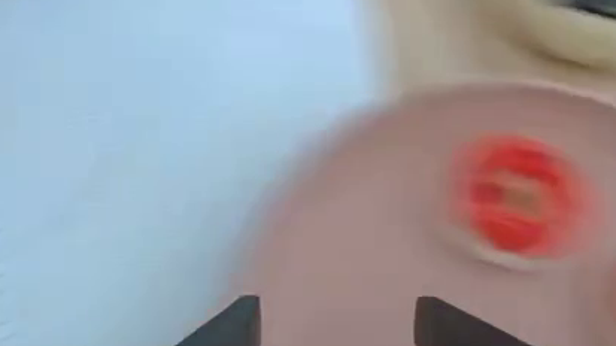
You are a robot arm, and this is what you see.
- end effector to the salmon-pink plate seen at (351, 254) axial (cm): 7.2
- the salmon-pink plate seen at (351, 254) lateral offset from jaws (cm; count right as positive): 0.8
